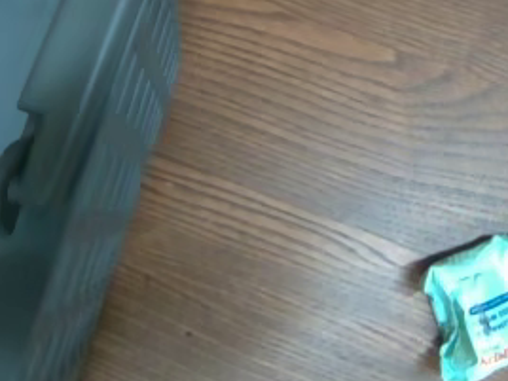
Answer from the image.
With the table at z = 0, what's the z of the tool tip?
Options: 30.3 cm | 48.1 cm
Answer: 30.3 cm
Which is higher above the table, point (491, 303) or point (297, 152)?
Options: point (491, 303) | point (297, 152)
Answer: point (491, 303)
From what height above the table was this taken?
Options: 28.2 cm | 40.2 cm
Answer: 40.2 cm
